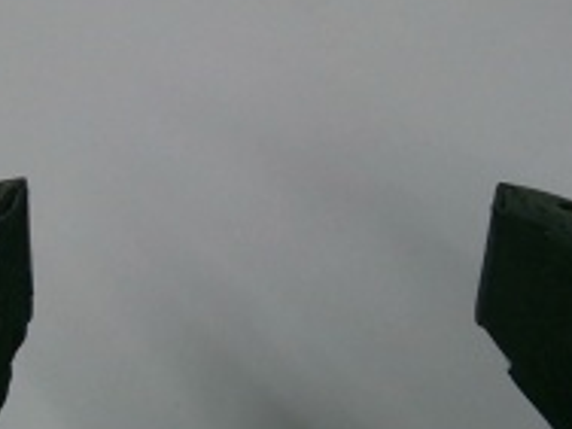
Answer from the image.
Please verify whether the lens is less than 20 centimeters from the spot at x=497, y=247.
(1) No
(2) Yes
2
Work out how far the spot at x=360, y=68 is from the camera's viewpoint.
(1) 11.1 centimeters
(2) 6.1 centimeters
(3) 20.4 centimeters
3
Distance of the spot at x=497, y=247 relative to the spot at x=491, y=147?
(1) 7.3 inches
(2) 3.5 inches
2
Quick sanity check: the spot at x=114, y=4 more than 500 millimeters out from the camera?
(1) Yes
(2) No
2
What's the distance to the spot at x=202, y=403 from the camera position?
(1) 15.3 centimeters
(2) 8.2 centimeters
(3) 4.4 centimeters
1
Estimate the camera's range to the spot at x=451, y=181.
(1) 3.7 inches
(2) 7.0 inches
2
